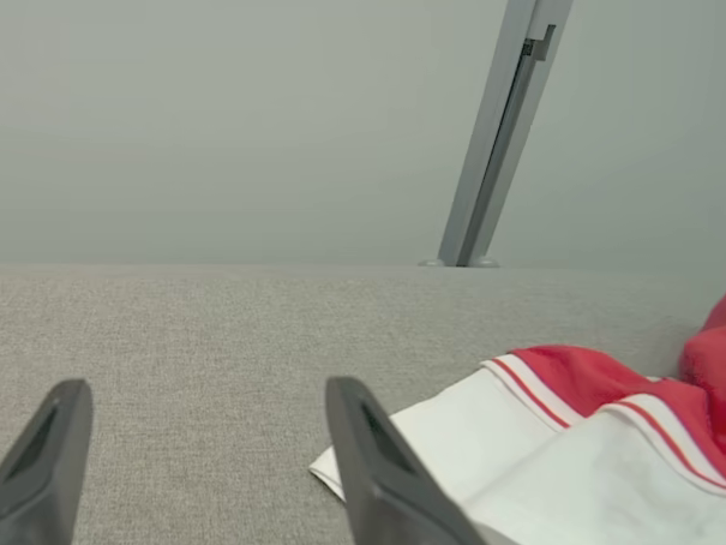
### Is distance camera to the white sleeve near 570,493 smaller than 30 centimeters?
Yes

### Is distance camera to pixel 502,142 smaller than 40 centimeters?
No

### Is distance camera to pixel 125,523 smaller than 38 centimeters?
Yes

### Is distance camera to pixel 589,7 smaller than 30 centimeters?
No

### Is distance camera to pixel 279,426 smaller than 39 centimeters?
Yes

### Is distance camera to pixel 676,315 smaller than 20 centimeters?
No

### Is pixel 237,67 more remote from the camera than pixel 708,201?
No

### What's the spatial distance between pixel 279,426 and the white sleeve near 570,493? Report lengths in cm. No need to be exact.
My estimate is 11 centimeters.

